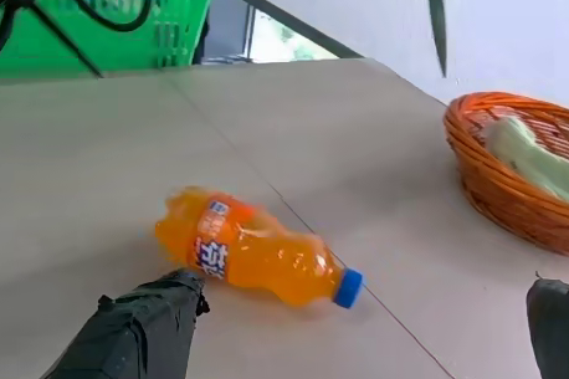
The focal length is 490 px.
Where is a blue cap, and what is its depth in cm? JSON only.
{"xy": [350, 285], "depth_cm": 35.6}
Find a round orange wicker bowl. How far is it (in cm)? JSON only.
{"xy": [560, 226], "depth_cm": 47.5}
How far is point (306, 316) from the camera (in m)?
0.368
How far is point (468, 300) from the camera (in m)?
0.421
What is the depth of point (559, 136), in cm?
59.8
